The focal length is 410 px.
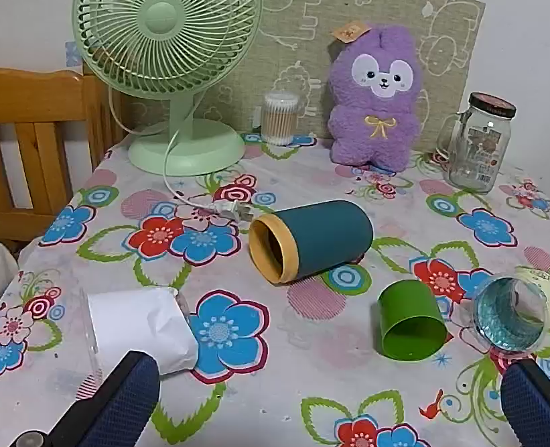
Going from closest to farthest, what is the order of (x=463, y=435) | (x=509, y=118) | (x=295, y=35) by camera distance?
1. (x=463, y=435)
2. (x=509, y=118)
3. (x=295, y=35)

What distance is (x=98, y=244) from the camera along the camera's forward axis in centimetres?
40.6

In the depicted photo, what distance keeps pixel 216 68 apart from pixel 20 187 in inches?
21.72

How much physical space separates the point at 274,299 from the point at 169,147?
28.7cm

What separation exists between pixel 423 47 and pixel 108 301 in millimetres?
590

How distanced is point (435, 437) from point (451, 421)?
21mm

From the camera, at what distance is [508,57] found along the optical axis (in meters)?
0.584

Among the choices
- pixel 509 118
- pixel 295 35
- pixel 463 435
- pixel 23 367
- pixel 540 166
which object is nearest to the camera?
pixel 463 435

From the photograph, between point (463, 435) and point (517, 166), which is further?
point (517, 166)

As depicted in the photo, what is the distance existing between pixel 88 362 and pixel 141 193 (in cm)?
25.3

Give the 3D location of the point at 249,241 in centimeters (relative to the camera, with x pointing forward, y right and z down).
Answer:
(39.6, -2.5, 1.7)

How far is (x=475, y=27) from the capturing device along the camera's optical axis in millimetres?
564

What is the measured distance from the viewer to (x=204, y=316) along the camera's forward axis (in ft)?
1.111

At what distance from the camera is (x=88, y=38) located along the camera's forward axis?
406 millimetres

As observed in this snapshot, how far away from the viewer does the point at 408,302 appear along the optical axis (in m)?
0.298

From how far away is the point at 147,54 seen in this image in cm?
41.2

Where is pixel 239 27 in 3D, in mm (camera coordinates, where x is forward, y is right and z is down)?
(428, -45, -221)

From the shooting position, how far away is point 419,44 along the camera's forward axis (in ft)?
1.936

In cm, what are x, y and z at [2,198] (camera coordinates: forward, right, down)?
(74.2, -58.8, -5.8)

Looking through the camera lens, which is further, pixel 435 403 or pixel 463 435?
pixel 435 403

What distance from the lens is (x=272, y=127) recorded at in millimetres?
636

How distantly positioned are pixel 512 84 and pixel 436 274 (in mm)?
442

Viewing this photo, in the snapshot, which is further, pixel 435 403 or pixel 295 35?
pixel 295 35
